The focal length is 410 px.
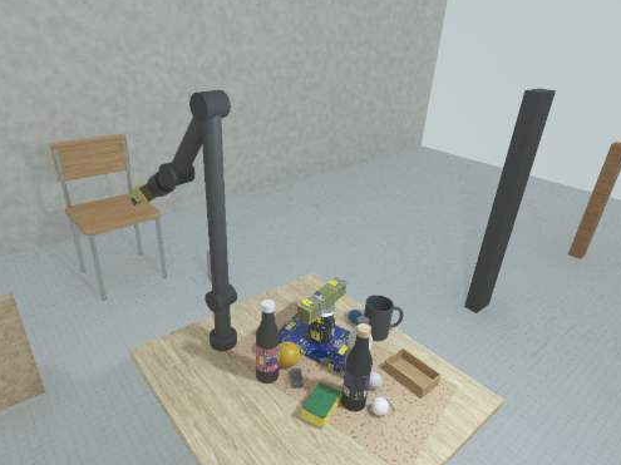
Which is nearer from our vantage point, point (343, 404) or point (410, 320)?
point (343, 404)

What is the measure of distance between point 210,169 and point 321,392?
0.585 m

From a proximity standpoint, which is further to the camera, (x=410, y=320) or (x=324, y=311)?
(x=410, y=320)

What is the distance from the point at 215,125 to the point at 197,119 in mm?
38

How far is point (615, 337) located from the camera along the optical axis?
2369mm

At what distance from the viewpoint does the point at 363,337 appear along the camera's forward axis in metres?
0.902

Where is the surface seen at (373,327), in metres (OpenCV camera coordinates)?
(0.181, 0.277, 1.198)

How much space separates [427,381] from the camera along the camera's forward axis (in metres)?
1.083

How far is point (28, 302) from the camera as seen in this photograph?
232.0 centimetres

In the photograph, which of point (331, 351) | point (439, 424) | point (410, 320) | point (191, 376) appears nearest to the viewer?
point (439, 424)

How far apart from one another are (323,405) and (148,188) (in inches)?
27.28

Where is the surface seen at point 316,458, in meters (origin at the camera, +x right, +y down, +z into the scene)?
(0.013, 0.482, 0.875)

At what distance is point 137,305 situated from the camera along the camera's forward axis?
7.749 feet

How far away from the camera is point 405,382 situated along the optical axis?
106.0cm

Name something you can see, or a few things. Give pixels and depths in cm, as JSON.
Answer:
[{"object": "bottle", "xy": [267, 345], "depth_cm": 98.7}, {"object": "box", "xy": [321, 301], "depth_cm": 109.2}, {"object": "sponge", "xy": [321, 405], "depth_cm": 95.0}, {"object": "tray", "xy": [412, 372], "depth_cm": 110.7}]

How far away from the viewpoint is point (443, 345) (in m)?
2.221

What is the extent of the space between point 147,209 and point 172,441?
135.7cm

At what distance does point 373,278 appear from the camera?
2.765 m
